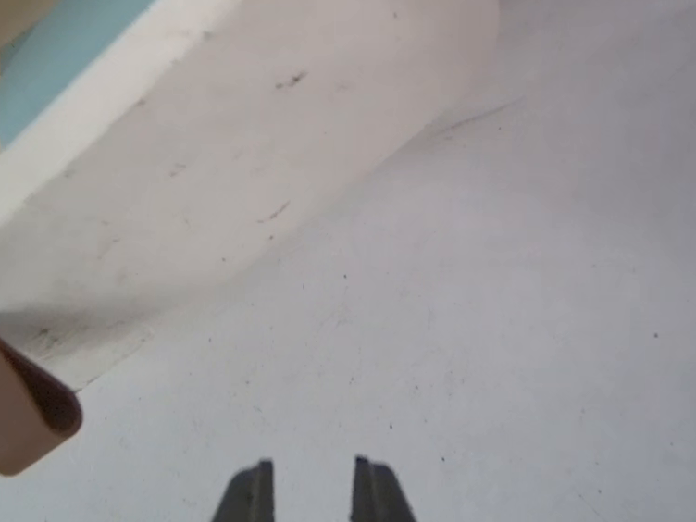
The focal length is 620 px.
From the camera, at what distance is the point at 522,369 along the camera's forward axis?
0.708ft

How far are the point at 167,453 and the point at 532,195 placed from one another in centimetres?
17.9

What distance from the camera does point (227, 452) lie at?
261 millimetres

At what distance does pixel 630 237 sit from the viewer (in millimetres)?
206

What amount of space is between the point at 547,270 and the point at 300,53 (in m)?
0.134

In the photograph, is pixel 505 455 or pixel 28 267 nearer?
pixel 28 267

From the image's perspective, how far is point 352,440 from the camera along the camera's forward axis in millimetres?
239

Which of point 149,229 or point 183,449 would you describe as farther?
point 183,449

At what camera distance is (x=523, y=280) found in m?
0.219

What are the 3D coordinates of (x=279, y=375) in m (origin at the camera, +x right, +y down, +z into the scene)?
(-0.028, 0.040, 0.255)

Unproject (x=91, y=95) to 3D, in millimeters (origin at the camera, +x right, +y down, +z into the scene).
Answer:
(-45, -27, 103)

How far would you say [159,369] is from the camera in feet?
0.929

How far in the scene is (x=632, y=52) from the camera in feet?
0.699

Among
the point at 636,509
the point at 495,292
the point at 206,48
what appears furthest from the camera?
the point at 495,292

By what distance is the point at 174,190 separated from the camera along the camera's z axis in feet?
0.428

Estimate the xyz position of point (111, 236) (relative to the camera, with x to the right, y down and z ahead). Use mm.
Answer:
(-52, -5, 133)

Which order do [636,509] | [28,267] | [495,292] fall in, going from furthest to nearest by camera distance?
[495,292] → [636,509] → [28,267]

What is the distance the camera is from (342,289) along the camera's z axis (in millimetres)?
248

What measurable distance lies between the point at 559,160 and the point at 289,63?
0.446ft

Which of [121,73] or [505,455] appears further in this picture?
[505,455]

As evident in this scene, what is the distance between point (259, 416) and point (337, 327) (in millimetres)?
46

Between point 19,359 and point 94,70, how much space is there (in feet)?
0.222

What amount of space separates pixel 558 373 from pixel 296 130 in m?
0.124
